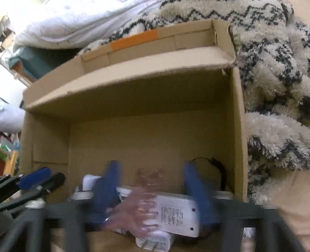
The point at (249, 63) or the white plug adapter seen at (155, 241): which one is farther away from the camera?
The point at (249, 63) sits farther back.
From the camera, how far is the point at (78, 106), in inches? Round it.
8in from the camera.
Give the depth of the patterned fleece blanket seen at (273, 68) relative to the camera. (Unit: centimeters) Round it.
Maybe 15cm.
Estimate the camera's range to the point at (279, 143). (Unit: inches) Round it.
Its depth is about 5in.
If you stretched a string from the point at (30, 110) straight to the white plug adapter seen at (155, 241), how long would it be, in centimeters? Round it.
I'd say 26cm.
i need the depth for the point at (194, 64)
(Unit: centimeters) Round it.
About 11cm.
